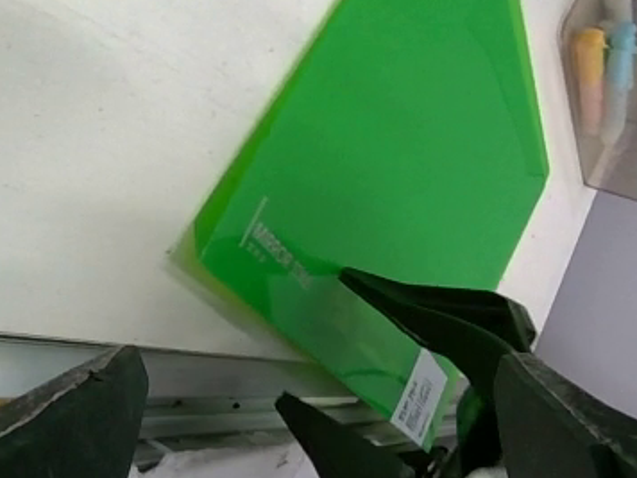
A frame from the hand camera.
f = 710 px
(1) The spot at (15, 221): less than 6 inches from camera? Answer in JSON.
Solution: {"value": false}
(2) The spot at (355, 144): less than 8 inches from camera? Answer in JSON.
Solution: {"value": false}
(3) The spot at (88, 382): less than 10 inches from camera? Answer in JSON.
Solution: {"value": true}
